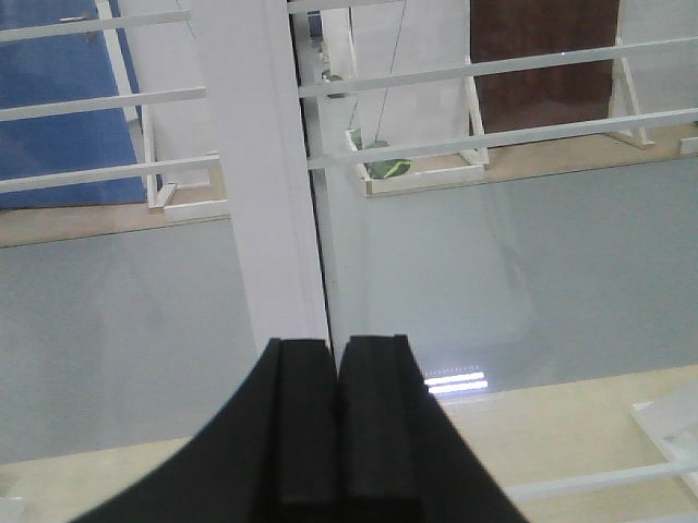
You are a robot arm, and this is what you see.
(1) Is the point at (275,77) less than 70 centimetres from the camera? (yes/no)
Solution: Yes.
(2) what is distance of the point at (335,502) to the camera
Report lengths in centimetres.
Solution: 7 centimetres.
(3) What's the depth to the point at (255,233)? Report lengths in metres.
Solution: 0.52 metres.
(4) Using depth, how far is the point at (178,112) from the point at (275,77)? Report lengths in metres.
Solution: 0.09 metres.
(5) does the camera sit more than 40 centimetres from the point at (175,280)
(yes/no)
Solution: Yes.
